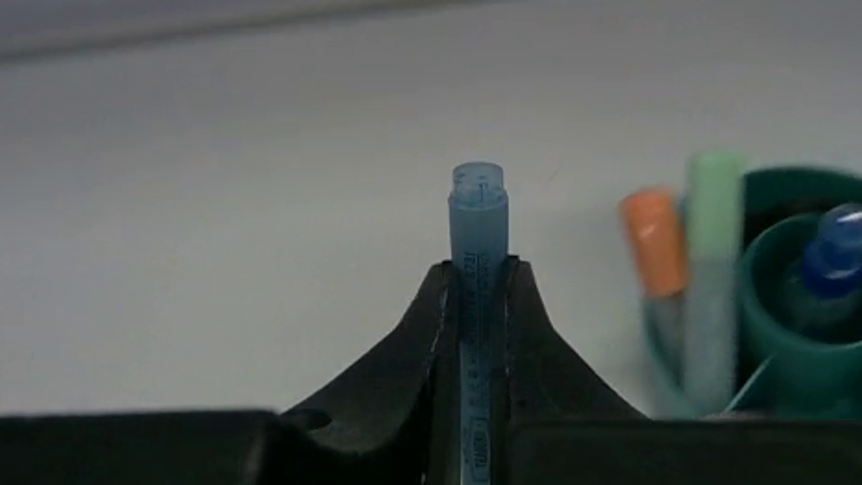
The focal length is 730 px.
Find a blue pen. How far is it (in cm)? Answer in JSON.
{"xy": [478, 223], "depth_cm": 13.2}
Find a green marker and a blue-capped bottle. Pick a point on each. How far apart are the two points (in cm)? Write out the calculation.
Green marker: at (714, 274), depth ≈ 30.7 cm
Blue-capped bottle: at (835, 250), depth ≈ 27.2 cm
Offset across the image ≈ 3.8 cm
Depth offset = 30.7 - 27.2 = 3.5 cm
Total distance = sqrt(offset across the image^2 + depth offset^2) = sqrt(3.8^2 + 3.5^2) = 5.2 cm
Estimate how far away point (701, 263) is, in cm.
30.7
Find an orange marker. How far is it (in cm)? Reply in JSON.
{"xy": [655, 241], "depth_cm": 31.3}
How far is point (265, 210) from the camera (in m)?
0.52
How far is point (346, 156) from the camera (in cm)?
53.6
